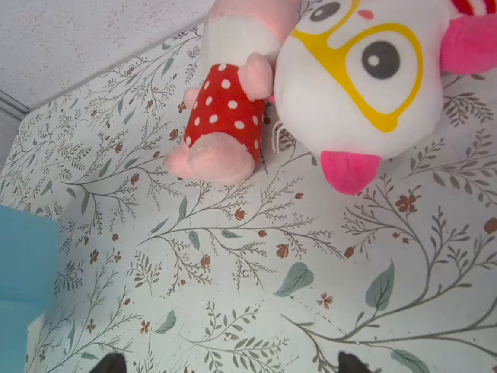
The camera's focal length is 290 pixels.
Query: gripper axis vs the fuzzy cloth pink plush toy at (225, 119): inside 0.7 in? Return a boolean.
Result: False
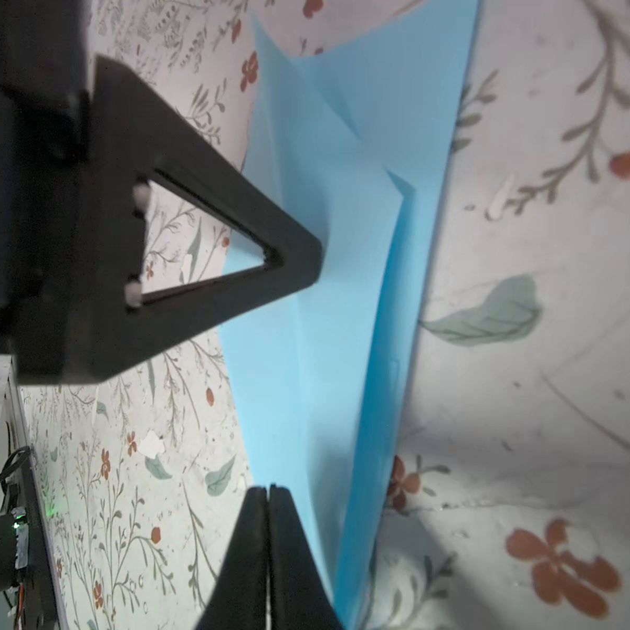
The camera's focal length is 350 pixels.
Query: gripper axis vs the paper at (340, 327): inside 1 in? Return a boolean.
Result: False
